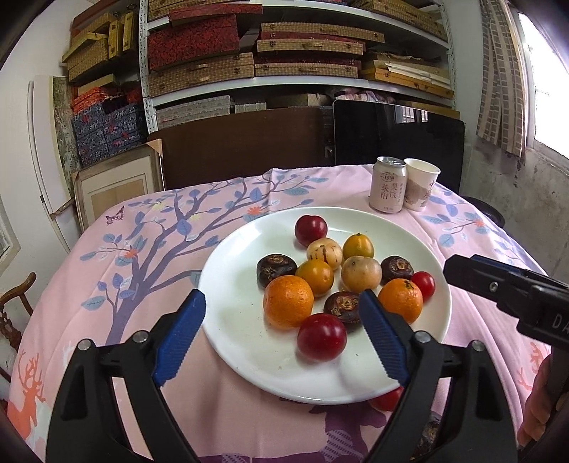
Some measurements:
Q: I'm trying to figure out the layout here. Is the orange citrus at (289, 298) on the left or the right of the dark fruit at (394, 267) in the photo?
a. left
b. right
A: a. left
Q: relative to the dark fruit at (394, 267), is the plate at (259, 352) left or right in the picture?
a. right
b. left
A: b. left
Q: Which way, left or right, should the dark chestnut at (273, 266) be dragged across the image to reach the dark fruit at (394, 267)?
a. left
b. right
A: b. right
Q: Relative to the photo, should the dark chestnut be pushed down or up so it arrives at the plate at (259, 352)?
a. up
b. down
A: b. down
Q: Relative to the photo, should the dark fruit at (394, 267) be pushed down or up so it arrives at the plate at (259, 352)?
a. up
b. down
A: b. down
